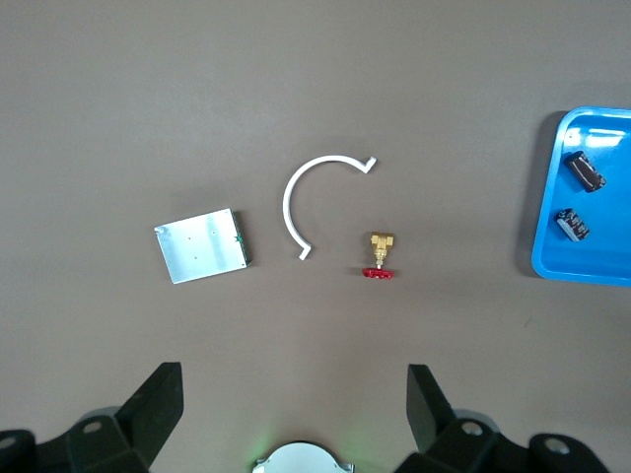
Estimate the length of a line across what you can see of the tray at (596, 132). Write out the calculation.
Real span ≈ 26.6 cm
Edges: (581, 107), (581, 281)
Span in pixels = 281 − 107 = 174 px
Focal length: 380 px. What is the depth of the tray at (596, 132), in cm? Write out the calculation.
Distance from the camera = focal length × real span ÷ span in pixels = 380 × 26.6 ÷ 174 = 58.1 cm
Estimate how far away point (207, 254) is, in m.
0.618
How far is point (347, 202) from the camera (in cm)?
62.7
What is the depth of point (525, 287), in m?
0.641
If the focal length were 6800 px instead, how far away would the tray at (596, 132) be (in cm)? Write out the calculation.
Distance from the camera = focal length × real span ÷ span in pixels = 6800 × 26.6 ÷ 174 = 1039.5 cm
